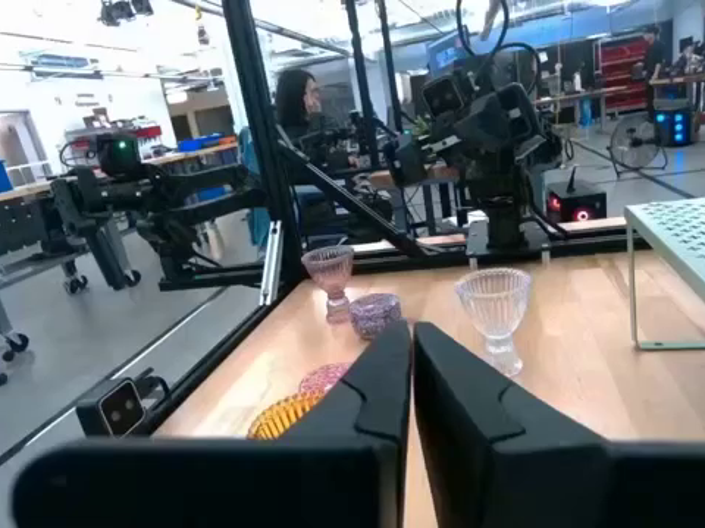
[INFO] front-most of the surface at (246,436), the surface at (510,211): The surface at (246,436).
[INFO] less depth (the surface at (508,299) vs the surface at (159,60)): The surface at (508,299).
[INFO] estimated depth of the surface at (614,477): 3.3 centimeters.
